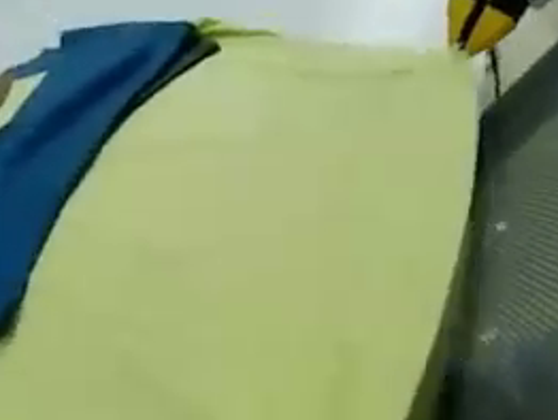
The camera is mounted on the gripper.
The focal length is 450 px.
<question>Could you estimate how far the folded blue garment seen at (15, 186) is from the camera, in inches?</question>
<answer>Its depth is about 10.1 inches.</answer>
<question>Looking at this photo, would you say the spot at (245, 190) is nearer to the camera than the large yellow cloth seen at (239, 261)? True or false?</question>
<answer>false</answer>
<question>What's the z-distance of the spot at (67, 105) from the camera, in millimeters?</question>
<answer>About 310 millimeters.</answer>
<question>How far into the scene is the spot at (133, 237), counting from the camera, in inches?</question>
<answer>Its depth is about 8.8 inches.</answer>
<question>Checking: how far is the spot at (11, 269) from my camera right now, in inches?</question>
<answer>Somewhere near 8.4 inches.</answer>
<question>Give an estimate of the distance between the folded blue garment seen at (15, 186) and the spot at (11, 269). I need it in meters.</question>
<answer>It's about 0.068 meters.</answer>
